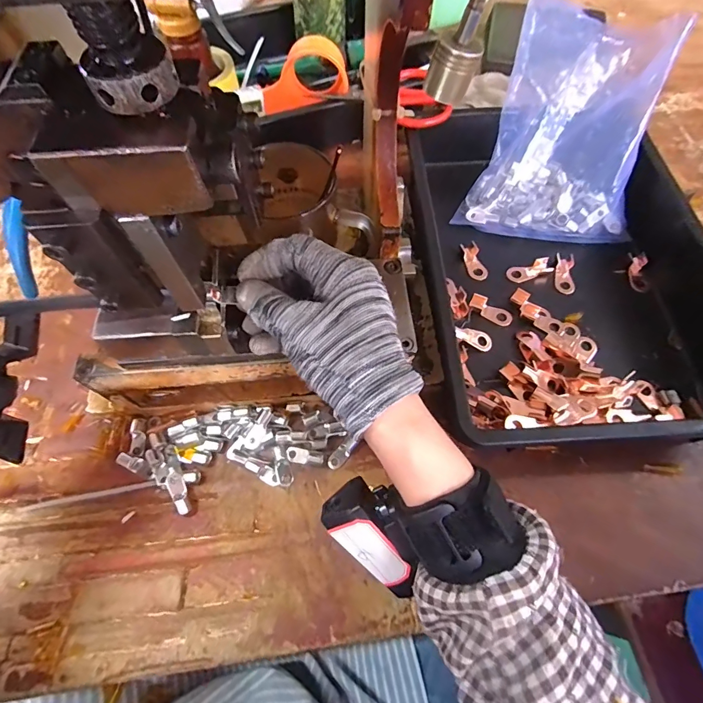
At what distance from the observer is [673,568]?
291 millimetres

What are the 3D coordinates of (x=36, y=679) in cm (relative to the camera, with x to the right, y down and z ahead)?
(-21.2, 22.1, 27.0)

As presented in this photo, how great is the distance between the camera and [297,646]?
0.28 m

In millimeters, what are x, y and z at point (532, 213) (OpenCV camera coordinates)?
(189, -144, 418)

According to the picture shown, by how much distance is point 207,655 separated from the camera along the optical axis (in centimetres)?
27.3

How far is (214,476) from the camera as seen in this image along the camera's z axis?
328 mm

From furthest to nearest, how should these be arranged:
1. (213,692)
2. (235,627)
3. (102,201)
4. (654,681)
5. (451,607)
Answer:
(213,692) > (654,681) > (235,627) > (451,607) > (102,201)

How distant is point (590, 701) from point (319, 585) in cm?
17.3

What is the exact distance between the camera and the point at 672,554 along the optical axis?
0.30m

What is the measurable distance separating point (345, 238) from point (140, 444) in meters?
0.27

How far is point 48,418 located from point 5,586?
0.13m

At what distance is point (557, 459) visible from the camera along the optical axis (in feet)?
1.07

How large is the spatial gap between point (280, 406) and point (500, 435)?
177 millimetres

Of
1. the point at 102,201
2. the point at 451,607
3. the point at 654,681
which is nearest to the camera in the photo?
the point at 102,201

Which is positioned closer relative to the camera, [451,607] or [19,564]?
[451,607]

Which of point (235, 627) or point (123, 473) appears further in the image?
point (123, 473)

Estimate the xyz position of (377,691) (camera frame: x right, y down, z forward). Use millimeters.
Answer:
(26, 341, 403)

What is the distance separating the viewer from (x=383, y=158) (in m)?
0.31

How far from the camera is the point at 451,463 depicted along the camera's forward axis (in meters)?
0.20

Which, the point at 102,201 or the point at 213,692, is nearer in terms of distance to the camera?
the point at 102,201

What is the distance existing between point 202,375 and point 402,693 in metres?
0.37

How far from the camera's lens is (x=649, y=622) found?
1.073ft

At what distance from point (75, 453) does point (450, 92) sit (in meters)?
0.39
